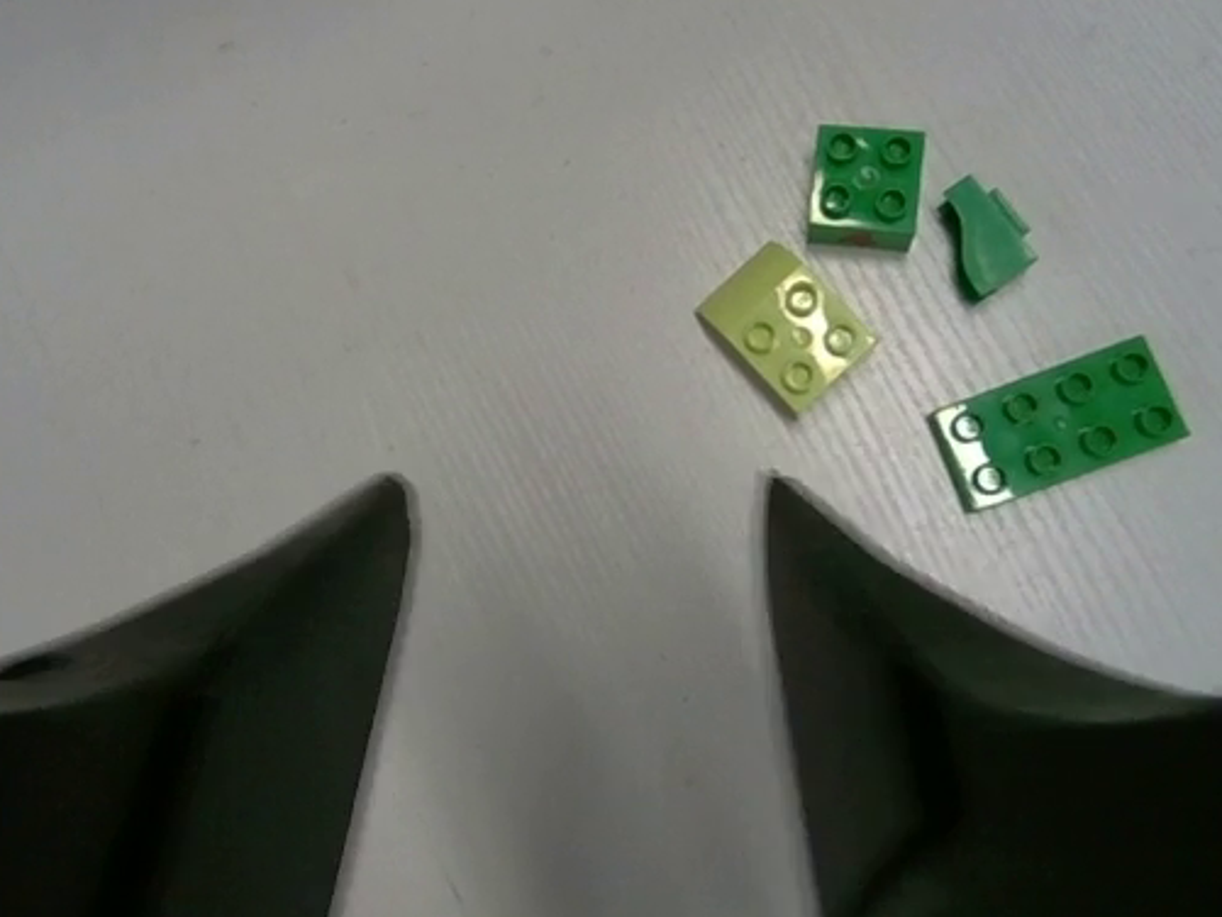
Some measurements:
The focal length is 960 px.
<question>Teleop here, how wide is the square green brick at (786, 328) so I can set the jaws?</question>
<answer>4.4 cm.</answer>
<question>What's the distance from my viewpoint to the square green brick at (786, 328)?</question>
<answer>27.9 cm.</answer>
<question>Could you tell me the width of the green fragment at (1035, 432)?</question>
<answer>3.0 cm.</answer>
